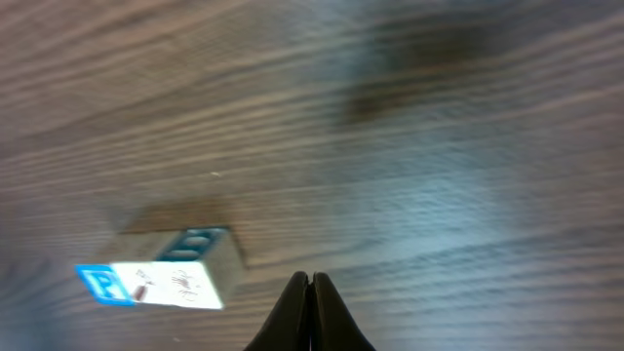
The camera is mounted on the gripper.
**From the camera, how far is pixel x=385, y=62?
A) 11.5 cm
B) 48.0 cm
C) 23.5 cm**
A

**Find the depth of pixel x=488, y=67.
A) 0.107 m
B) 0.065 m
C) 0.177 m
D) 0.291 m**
A

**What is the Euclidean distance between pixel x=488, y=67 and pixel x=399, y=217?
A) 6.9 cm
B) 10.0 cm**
A

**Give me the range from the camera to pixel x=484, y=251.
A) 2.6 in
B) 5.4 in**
B

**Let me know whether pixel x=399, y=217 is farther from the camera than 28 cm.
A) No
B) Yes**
A

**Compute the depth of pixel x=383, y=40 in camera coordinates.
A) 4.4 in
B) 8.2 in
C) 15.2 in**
A

